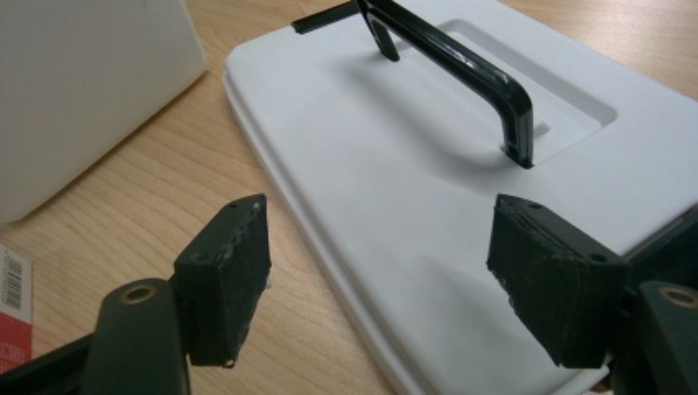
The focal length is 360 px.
depth reading for the surface at (308, 229) = 15 cm.
nearer item, the surface at (341, 293) vs the surface at (93, 25) = The surface at (341, 293).
farther from viewpoint the surface at (338, 76) vs the surface at (453, 58) = The surface at (338, 76).
range to the surface at (84, 112) = 18 cm.
distance from camera to the surface at (74, 219) = 18 cm.
